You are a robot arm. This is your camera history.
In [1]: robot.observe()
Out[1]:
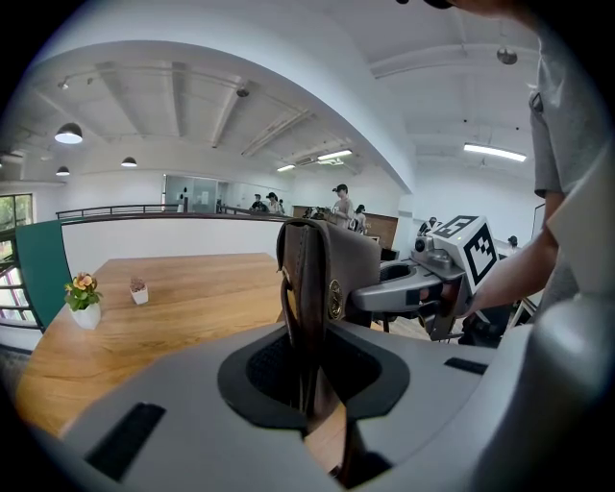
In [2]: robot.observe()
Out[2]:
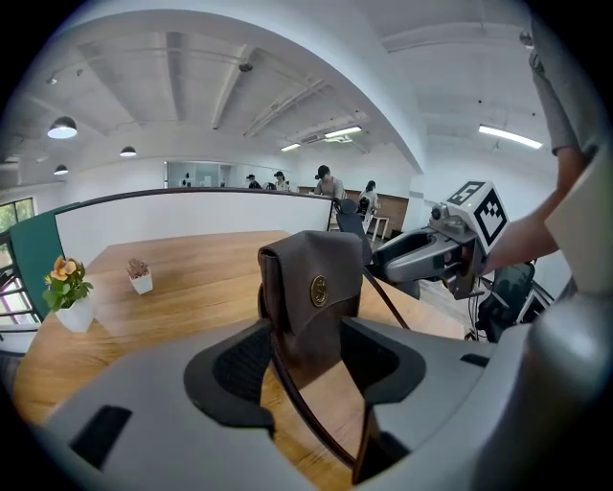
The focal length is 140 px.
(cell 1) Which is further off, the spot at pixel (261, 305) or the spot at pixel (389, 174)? My answer is the spot at pixel (389, 174).
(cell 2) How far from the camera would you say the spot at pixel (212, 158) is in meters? Roughly 4.66 m.
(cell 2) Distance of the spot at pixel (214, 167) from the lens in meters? About 5.49 m from the camera.
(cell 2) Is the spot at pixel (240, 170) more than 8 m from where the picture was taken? no
